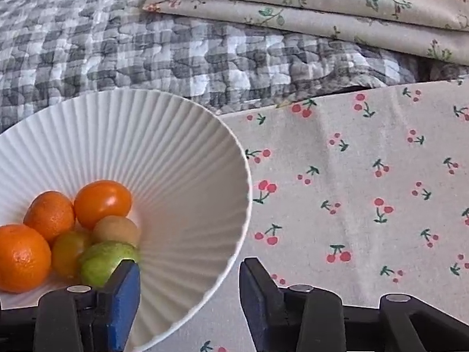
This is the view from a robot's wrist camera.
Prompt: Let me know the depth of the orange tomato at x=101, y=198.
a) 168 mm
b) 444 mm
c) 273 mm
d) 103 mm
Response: c

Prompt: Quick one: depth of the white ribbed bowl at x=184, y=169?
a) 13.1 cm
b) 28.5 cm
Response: b

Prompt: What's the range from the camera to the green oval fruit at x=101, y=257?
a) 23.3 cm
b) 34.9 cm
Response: a

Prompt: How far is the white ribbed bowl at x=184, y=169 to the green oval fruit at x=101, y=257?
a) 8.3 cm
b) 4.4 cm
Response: a

